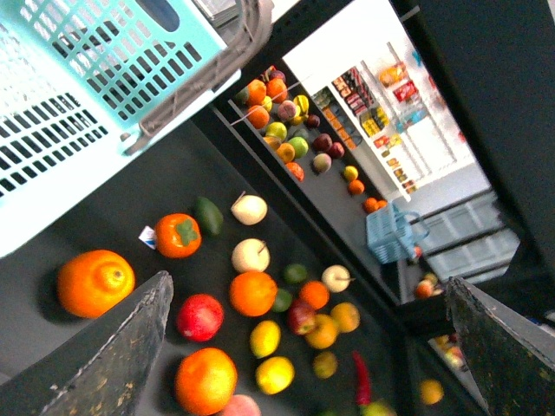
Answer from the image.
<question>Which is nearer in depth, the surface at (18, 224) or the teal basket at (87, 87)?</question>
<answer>The surface at (18, 224)</answer>
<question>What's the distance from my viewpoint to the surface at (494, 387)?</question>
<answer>8.0 centimetres</answer>
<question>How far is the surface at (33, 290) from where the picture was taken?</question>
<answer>44.8 centimetres</answer>
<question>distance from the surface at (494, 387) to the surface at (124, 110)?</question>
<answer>51.1 centimetres</answer>
